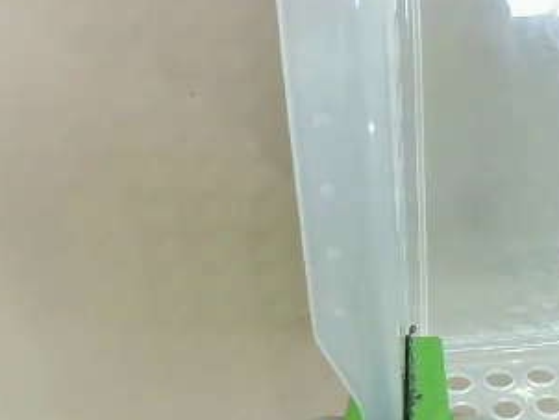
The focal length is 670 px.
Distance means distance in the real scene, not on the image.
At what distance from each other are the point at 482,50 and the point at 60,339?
175 millimetres

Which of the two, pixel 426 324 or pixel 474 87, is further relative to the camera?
pixel 426 324

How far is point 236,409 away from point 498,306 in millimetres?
99

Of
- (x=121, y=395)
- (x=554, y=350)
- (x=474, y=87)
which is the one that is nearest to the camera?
(x=474, y=87)

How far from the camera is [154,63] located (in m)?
0.182

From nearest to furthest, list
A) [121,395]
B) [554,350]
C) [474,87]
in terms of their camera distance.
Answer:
[474,87] → [554,350] → [121,395]

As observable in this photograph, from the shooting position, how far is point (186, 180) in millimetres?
196

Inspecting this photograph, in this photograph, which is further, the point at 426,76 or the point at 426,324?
the point at 426,324

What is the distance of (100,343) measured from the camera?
0.758 ft

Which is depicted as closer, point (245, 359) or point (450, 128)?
point (450, 128)

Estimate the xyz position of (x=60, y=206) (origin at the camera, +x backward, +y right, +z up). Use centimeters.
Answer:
(-20.9, -7.1, 0.1)

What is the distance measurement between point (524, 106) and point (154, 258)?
0.395ft

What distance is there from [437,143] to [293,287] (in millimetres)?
64

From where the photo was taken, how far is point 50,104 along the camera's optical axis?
0.194m

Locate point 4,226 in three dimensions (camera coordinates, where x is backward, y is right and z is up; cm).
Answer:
(-21.7, -9.4, -0.6)

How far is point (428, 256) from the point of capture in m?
0.196

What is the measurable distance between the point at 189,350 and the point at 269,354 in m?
0.028

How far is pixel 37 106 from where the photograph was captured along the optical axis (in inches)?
7.67

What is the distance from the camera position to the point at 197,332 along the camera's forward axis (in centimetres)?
22.0

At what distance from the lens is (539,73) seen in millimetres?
158

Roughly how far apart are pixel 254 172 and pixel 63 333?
0.100m

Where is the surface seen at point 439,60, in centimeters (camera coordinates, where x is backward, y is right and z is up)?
(-16.5, 4.0, 3.8)

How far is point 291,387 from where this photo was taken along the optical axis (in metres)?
0.223
